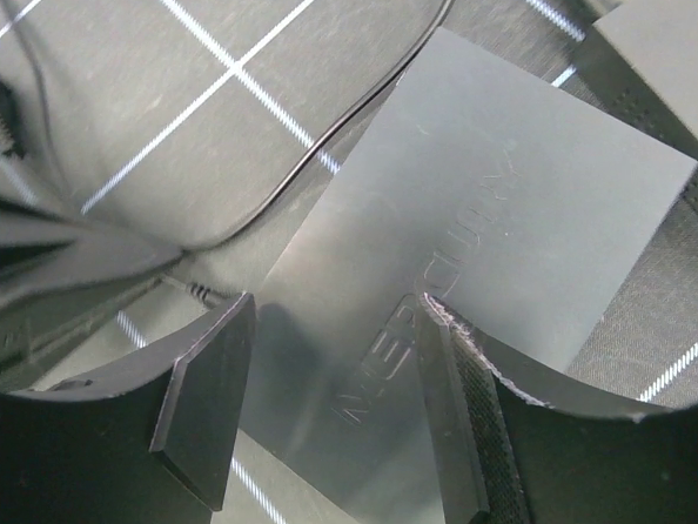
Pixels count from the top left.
Need the farther of the slab at pixel (481, 197) and point (127, 391) from the camera.
1: point (127, 391) 2: the slab at pixel (481, 197)
2

Need the farther of point (87, 277) and point (599, 73) from the camera.
1: point (599, 73) 2: point (87, 277)
1

Need the farther of point (178, 42) and point (396, 471) from the camera.
1: point (178, 42) 2: point (396, 471)
1

Give me the depth of point (675, 185).
1: 141 millimetres 2: 244 millimetres
1

Estimate the distance that separates point (178, 42) and point (127, 391).
1: 88 millimetres 2: 189 millimetres
2

